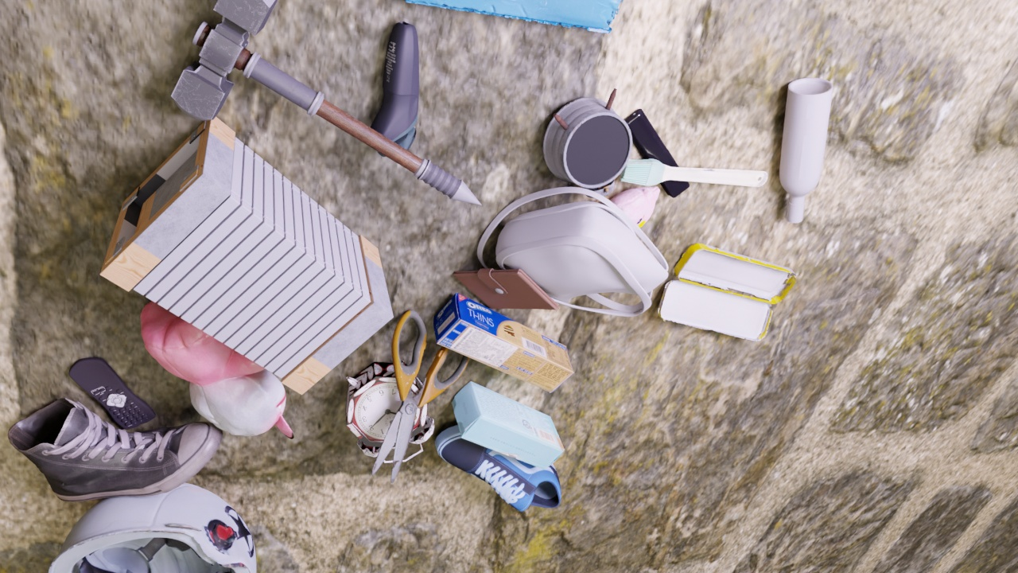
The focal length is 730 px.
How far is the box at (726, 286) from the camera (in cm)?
108.3
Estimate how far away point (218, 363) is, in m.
0.840
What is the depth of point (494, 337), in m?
0.978
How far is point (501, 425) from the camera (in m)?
1.068
